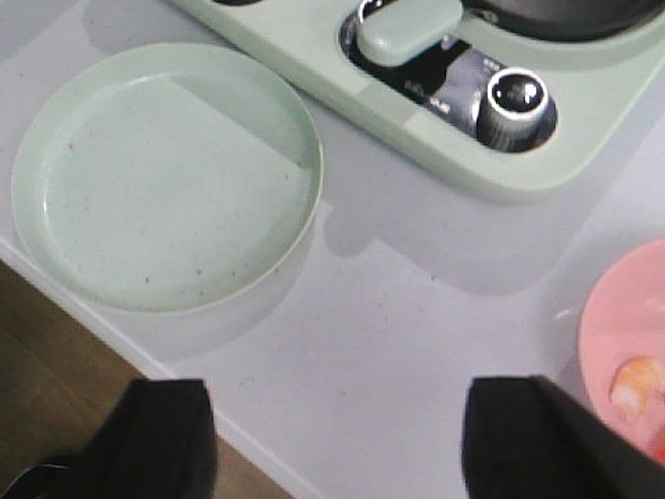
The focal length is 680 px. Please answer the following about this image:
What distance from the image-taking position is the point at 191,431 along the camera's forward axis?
0.096m

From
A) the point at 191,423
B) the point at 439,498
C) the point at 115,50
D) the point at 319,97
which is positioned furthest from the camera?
the point at 115,50

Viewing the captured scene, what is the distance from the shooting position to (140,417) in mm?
99

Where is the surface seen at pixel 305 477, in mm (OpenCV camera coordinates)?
(-14, 121, 365)

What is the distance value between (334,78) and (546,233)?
0.157 metres

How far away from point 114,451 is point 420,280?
1.055ft

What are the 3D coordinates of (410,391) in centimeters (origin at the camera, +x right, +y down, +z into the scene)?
(4.3, 7.9, 38.0)

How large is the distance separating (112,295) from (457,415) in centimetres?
20.6

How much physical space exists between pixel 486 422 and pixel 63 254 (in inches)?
13.96

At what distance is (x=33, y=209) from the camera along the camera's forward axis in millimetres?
409

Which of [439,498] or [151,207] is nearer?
[439,498]

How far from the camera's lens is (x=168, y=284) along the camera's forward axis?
39.7cm

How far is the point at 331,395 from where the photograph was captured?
379mm

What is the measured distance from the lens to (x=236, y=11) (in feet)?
1.320

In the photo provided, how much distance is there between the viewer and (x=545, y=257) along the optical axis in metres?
0.409

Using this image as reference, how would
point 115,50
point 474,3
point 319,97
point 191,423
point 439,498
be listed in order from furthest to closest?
point 115,50 → point 319,97 → point 474,3 → point 439,498 → point 191,423

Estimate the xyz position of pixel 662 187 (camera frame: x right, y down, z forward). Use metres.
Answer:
(0.202, -0.038, 0.424)

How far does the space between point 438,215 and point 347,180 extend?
0.061m

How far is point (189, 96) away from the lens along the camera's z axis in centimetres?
44.3

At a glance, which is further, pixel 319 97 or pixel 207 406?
pixel 319 97

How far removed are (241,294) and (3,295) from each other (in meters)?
0.986

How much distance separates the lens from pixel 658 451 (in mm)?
355

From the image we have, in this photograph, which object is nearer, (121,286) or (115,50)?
(121,286)
